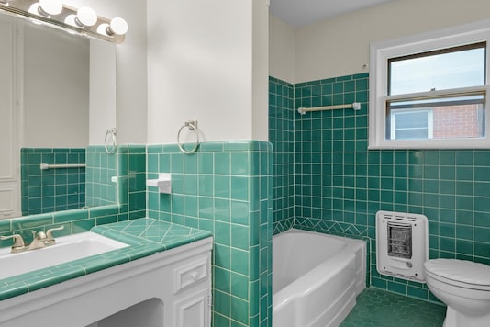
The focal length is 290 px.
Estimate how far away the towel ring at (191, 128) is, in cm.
150.9
